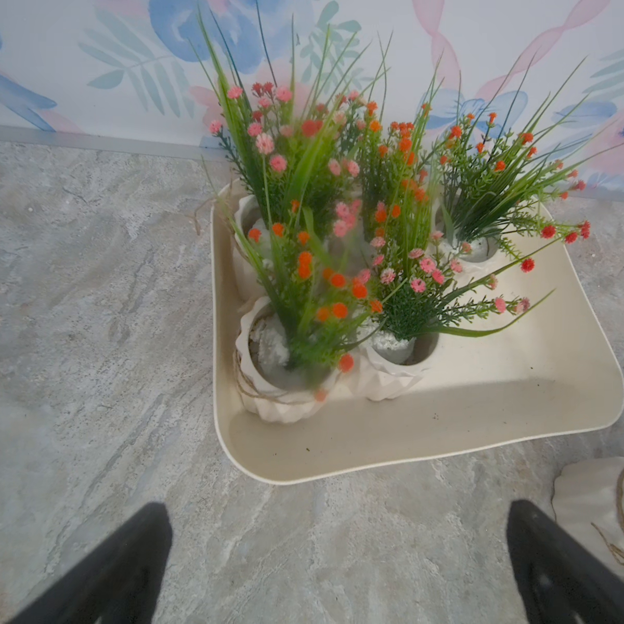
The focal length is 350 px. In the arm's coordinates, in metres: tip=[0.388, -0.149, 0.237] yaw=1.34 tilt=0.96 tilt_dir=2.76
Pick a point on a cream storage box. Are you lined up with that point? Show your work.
Cream storage box: at (494, 427)
Spot straight below the gripper: (282, 510)
Gap right in the picture ≈ 0.210 m
Gap up in the picture ≈ 0.070 m
Picture right, in the arm's axes = (cos(yaw), sin(yaw)) = (cos(1.34), sin(1.34)) = (0.229, 0.973)
Picture up, in the arm's axes = (-sin(yaw), cos(yaw)) = (-0.973, 0.229)
Move = gap right × picture right + gap up × picture up = 0.210 × (0.229, 0.973) + 0.070 × (-0.973, 0.229) = (-0.020, 0.220) m
New position = tip + move = (0.388, -0.149) + (-0.020, 0.220) = (0.368, 0.071) m
Length of the move = √((-0.020)² + 0.220²) = 0.221 m
Lined up (within 0.02 m)? 0.221 ≥ 0.02, so no
